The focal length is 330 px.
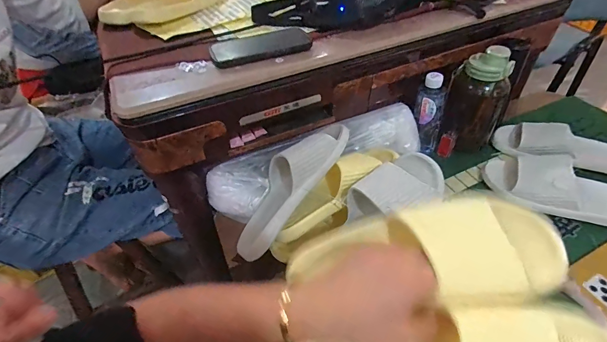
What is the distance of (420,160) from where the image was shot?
509 millimetres

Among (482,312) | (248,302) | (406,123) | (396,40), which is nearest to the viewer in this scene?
(482,312)

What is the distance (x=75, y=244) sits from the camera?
0.634 m

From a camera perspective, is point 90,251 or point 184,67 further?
point 90,251

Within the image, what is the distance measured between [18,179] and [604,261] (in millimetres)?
1034

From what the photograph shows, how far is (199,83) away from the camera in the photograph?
1.656ft

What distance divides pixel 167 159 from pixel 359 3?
44.7 centimetres

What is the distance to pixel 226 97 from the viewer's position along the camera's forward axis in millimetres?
496

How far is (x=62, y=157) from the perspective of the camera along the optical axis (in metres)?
0.706

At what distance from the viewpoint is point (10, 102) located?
0.624 metres

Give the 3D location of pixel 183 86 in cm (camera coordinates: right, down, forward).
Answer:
(-18.2, -12.8, 50.0)

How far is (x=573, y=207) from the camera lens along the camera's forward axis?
22.66 inches

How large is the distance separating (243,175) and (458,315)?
1.444ft

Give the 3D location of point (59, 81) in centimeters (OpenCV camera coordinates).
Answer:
(-89.6, -32.8, 121.7)

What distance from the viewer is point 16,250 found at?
0.598m

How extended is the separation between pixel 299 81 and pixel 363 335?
0.410 metres

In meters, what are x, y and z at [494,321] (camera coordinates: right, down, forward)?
(0.149, 0.117, 0.254)

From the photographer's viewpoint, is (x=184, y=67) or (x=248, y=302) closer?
(x=248, y=302)

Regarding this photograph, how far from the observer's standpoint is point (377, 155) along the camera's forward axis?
0.614 metres

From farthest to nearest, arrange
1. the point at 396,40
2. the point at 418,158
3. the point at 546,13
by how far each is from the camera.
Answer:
1. the point at 546,13
2. the point at 396,40
3. the point at 418,158

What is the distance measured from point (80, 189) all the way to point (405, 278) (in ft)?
2.151

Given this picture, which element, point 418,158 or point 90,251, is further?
point 90,251

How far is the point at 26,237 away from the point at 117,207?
15.1cm
